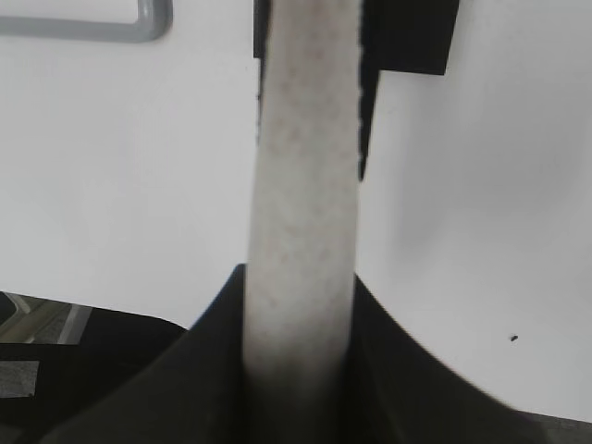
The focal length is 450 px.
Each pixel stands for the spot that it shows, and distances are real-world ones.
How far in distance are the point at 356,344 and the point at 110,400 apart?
40 millimetres

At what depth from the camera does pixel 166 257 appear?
0.256 metres

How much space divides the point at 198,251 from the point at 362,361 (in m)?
0.186

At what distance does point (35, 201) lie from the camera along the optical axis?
25.1cm

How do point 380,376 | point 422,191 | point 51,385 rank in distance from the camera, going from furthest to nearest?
point 51,385 → point 422,191 → point 380,376

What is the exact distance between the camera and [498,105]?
189 millimetres

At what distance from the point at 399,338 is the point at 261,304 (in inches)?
1.02

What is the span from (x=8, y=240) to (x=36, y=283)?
0.031 metres

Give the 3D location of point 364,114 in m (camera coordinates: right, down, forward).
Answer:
(0.029, -0.040, 0.199)

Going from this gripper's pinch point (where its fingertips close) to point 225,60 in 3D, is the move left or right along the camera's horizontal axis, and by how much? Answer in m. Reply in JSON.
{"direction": "left", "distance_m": 0.030}

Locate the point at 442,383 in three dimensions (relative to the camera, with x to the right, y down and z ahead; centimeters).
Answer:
(2.1, 2.6, 6.8)

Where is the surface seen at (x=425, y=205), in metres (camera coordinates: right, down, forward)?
(0.061, 0.000, 0.216)

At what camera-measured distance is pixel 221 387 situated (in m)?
0.068

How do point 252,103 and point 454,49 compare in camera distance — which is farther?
point 252,103

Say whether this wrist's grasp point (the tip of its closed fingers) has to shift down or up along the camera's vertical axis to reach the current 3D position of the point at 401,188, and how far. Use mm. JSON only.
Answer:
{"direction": "up", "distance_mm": 33}

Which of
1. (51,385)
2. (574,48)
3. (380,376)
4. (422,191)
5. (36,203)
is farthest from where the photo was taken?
(51,385)

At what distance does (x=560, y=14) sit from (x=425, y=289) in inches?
5.43

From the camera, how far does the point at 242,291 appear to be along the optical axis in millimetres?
99

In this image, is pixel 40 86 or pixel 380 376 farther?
pixel 40 86

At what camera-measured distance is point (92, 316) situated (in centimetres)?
55.2

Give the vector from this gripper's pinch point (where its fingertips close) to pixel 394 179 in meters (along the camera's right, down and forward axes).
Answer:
(0.046, -0.037, 0.091)

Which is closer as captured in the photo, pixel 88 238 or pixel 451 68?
pixel 451 68

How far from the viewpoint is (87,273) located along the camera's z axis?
27.1cm

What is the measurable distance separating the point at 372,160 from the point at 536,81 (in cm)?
7.2

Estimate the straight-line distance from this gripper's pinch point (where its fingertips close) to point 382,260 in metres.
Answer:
0.122

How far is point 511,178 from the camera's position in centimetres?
20.3

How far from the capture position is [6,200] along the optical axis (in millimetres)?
254
